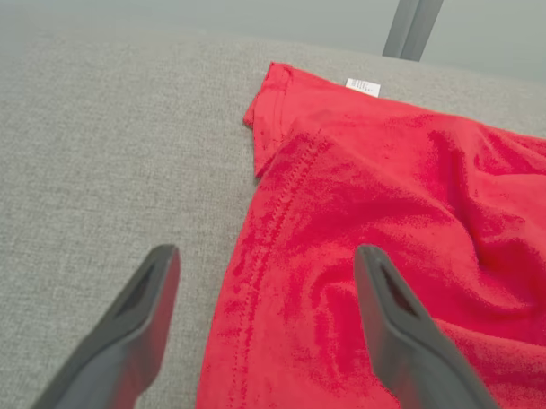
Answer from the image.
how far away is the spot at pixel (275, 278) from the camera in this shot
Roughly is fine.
7 inches
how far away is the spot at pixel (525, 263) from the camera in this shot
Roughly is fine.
7 inches
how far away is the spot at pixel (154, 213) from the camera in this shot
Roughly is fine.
8 inches
